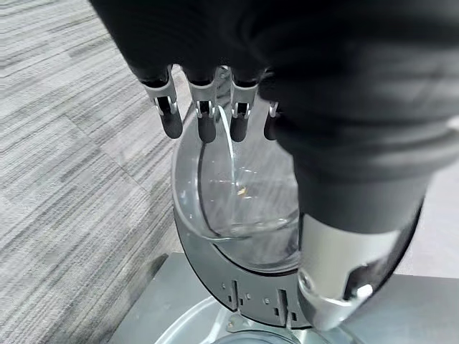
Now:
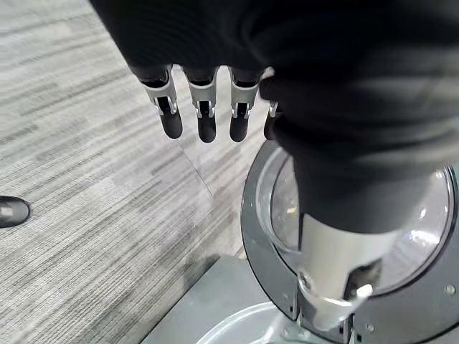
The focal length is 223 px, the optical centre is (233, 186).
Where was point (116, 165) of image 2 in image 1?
[7, 178]
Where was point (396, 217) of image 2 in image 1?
on the gripper
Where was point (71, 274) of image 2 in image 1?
out of view
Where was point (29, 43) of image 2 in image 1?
out of view
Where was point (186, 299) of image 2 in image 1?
[133, 313]
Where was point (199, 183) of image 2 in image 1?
[128, 182]
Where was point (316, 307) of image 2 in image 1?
on the gripper
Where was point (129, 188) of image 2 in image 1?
[32, 203]
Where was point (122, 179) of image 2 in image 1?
[19, 194]
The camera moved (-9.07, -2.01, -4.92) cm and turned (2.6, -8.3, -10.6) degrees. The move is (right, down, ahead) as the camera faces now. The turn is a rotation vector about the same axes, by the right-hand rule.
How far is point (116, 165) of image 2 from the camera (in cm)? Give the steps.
Match in image 1: (7, 178)
Lens distortion: small
Corrected for the turn = (7, 178) rotated by (-2.6, 8.3, 10.6) degrees = (69, 155)
Disparity in x = 69 − 116 = -47 px
Pixels from centre = 69 − 233 = -164 px
Depth = (focal length × move right − pixels from centre × move ahead) ÷ disparity = (223 × (-9.07) − (-164) × (-4.92)) ÷ (-47) = (-2022.61 − 806.88) ÷ (-47) = -2829.49 ÷ (-47) = 60.2 cm
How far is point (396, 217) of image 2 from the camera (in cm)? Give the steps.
Match in image 1: it moves with the camera, so can't triangulate
Depth ≈ 6.3 cm
